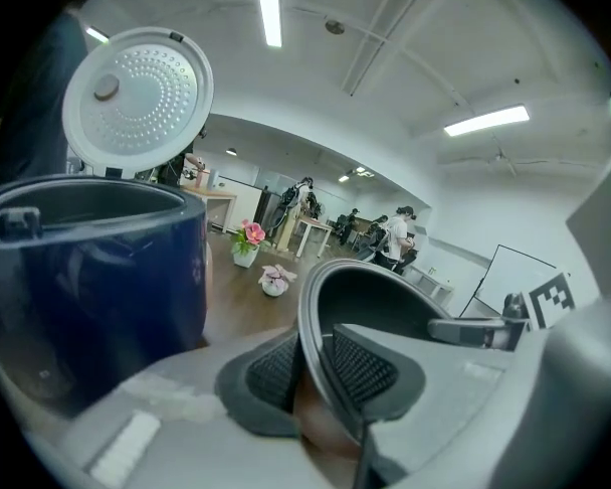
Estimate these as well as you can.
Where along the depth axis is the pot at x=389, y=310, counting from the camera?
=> ~173 mm
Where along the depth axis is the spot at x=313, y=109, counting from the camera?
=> ~2252 mm
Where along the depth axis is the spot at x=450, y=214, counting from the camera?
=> ~2349 mm
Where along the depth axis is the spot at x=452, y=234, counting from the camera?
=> ~2242 mm
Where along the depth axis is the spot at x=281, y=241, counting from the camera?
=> ~2874 mm
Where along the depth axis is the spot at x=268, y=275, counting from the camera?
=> ~356 mm
